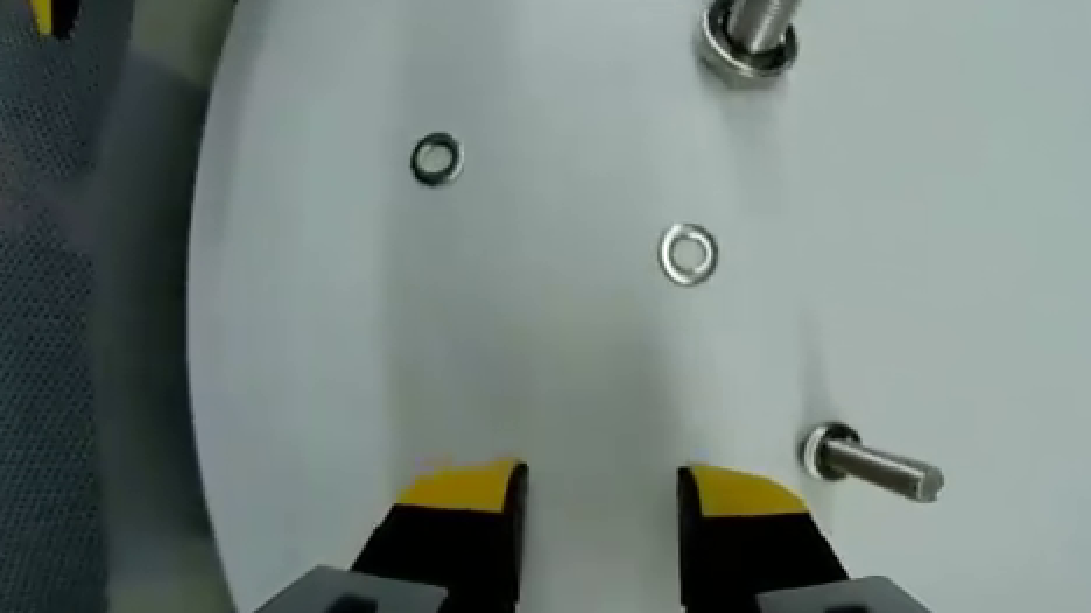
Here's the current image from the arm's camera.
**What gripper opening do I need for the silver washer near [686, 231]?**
approx. 1.9 cm

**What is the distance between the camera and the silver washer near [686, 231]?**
approx. 15.5 cm

